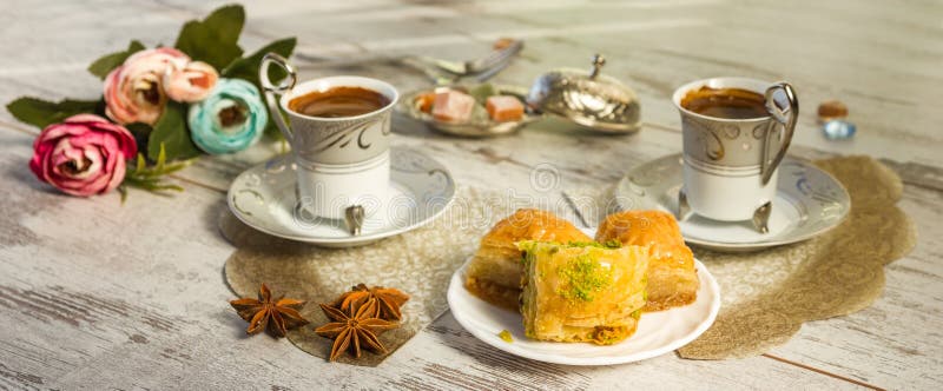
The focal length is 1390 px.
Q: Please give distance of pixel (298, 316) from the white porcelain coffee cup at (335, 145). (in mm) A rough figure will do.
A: About 102 millimeters.
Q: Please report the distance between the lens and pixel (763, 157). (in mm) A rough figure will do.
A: Depth: 722 millimeters.
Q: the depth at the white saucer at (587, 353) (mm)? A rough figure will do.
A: The depth is 631 millimeters.
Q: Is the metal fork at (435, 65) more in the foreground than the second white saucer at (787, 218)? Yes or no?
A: No.
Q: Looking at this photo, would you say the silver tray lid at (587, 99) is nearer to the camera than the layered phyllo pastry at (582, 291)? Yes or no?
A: No.
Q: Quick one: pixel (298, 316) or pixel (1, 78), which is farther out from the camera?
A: Looks like pixel (1, 78).
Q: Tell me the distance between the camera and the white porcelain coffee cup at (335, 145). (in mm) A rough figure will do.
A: Around 723 millimeters.
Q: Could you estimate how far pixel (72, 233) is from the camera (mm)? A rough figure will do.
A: Its depth is about 755 millimeters.
